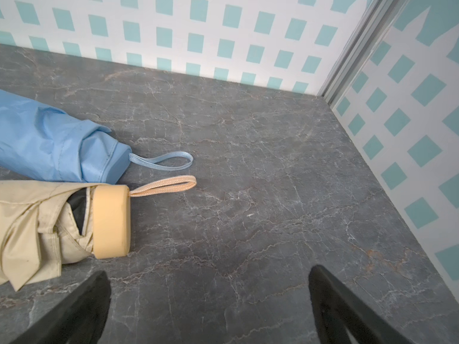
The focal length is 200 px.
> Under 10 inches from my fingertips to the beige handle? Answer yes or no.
yes
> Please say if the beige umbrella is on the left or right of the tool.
left
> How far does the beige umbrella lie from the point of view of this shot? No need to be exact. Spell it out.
five inches
